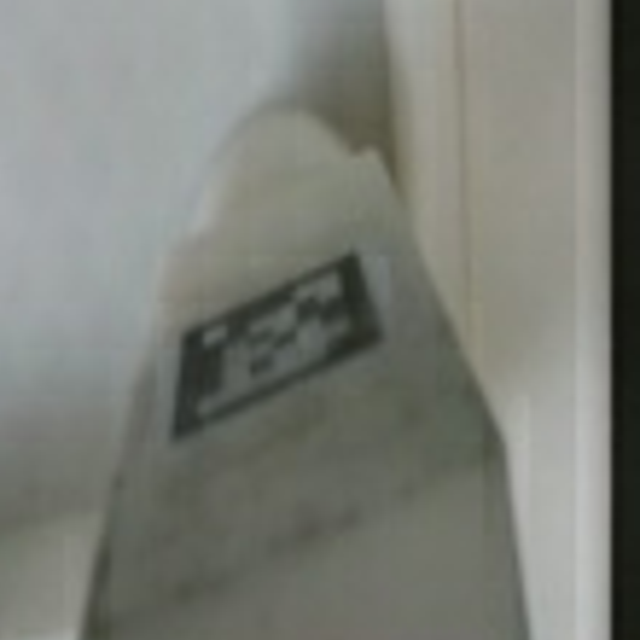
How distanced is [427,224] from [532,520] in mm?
31

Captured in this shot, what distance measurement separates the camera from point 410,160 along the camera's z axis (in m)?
0.13

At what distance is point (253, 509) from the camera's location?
0.226 feet

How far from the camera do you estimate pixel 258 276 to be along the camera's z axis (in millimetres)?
102

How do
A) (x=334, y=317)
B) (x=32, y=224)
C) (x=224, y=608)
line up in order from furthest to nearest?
(x=32, y=224)
(x=334, y=317)
(x=224, y=608)

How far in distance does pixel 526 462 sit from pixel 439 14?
0.04 metres

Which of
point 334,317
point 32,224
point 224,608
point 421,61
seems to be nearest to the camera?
point 224,608

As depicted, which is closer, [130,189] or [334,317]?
[334,317]

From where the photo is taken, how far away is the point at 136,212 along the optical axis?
0.15 meters

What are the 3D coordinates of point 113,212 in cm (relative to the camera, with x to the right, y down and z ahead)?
(-3.4, -1.0, 14.9)

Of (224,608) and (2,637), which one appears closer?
(224,608)

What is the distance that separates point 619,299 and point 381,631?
0.11 meters

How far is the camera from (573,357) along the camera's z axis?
0.449 feet

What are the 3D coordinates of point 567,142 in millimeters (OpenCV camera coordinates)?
(35, -14, 131)

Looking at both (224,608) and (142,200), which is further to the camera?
(142,200)

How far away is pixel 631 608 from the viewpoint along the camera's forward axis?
0.17m

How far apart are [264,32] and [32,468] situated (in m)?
0.06

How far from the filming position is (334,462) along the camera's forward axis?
70 mm

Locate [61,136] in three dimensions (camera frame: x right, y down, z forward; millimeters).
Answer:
(-42, -17, 147)

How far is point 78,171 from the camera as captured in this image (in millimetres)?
148

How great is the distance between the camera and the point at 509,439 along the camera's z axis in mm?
139

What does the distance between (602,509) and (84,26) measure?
0.09 metres
